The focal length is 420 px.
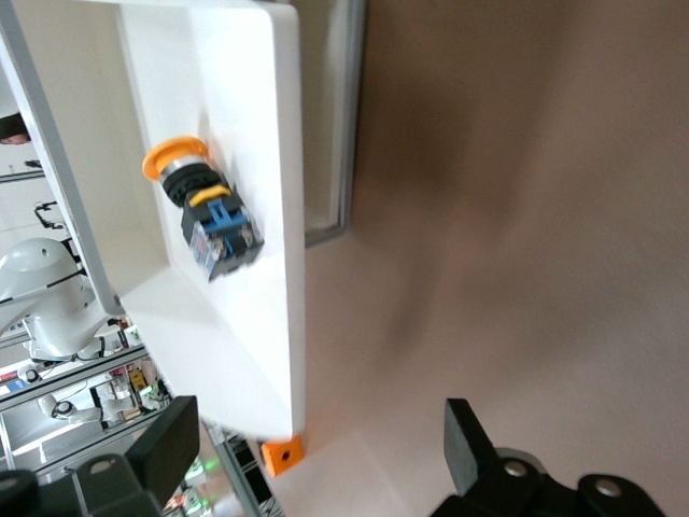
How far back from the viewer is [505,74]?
311 mm

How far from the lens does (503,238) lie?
354 mm

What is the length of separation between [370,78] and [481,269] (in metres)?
0.223

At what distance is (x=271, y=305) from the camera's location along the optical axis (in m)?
0.274

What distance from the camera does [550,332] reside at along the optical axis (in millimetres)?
344

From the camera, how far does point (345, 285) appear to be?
22.95 inches

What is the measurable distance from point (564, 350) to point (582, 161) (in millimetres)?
152

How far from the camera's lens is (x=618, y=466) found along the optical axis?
331 mm

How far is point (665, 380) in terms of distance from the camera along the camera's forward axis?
284 millimetres

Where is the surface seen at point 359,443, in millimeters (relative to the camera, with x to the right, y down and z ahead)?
(19, 301, 695)

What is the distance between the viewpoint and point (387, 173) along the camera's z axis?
17.58 inches

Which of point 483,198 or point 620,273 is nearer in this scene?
point 620,273

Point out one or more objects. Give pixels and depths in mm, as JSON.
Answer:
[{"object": "orange block", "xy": [282, 455], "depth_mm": 881}, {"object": "button", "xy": [205, 210], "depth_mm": 257}]

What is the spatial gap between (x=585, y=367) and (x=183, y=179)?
1.081 ft

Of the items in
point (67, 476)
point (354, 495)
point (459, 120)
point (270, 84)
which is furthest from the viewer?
point (354, 495)

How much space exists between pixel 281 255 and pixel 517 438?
32.1 cm

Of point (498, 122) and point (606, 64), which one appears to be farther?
point (498, 122)

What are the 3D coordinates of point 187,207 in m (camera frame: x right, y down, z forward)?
(-0.100, -0.035, 0.261)
